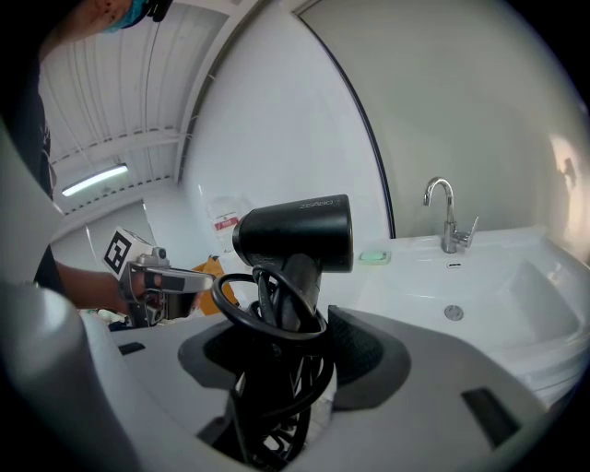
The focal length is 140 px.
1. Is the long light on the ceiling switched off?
No, the ceiling light is on.
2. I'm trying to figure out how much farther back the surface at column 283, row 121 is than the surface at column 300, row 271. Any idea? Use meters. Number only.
0.527
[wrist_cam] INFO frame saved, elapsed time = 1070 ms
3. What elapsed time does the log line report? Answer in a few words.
1070 ms
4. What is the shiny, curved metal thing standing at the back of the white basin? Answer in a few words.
A chrome faucet
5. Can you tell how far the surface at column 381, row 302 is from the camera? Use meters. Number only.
0.348
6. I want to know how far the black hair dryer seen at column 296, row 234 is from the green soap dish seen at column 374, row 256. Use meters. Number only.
0.502
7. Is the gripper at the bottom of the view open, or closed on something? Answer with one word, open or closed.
Closed
